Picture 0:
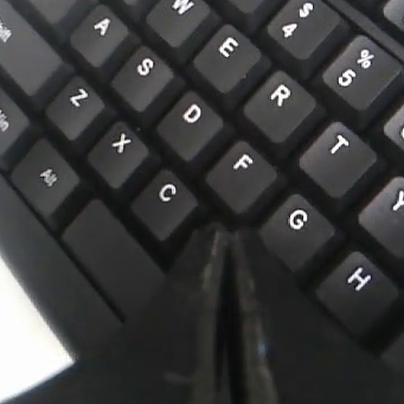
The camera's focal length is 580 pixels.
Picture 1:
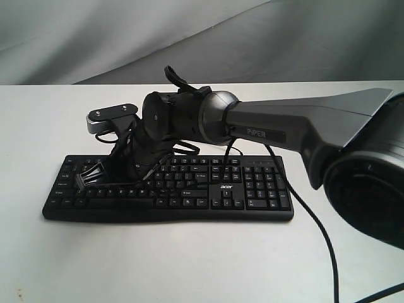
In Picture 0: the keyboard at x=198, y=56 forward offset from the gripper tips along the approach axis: 5.0 cm
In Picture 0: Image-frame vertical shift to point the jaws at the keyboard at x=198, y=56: up
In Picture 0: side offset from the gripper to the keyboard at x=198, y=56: left 0.7 cm
